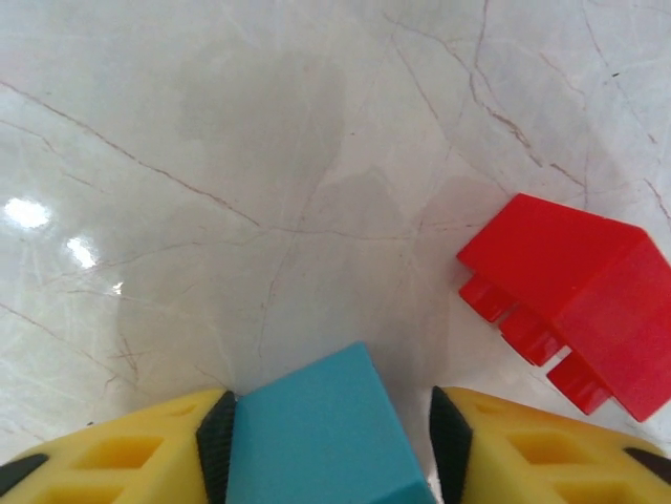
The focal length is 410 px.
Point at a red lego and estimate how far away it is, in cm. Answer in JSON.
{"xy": [574, 278], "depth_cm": 6.3}
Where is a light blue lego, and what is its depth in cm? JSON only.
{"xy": [320, 438], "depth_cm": 7.2}
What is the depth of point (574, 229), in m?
0.069
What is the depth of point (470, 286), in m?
0.085
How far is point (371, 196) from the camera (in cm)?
8.3
